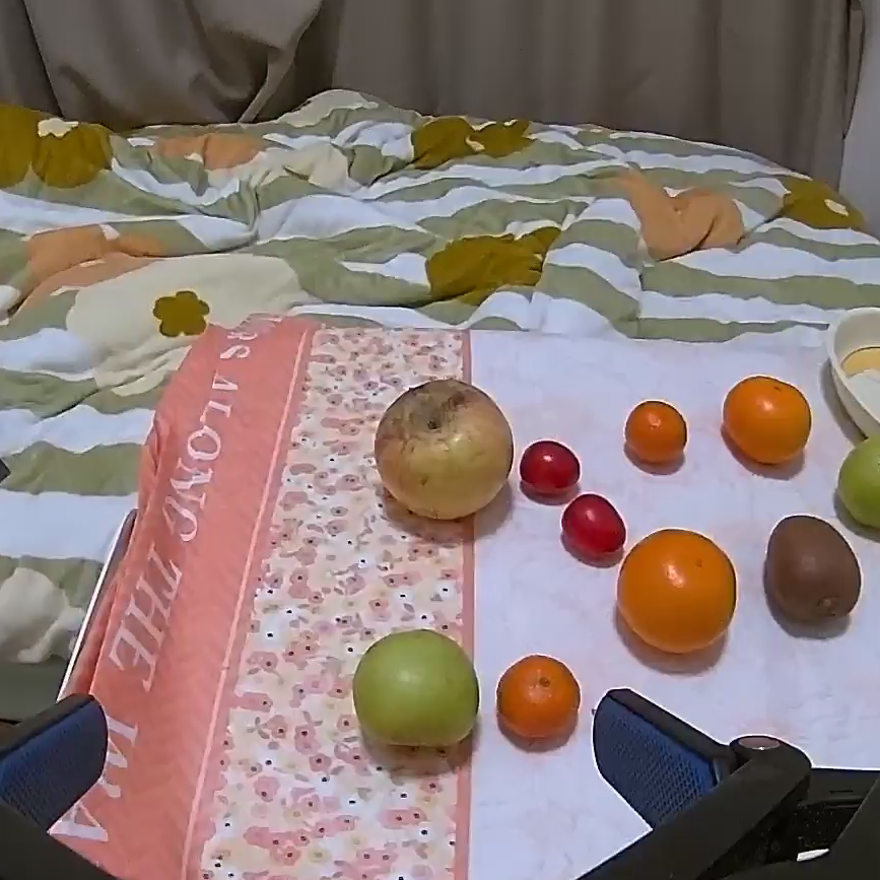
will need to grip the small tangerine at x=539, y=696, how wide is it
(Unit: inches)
1.4 inches.
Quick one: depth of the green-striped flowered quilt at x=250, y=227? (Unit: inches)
40.0 inches.
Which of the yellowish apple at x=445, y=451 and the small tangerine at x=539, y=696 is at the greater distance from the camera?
The yellowish apple.
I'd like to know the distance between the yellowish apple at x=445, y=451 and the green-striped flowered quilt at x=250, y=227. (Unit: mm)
787 millimeters.
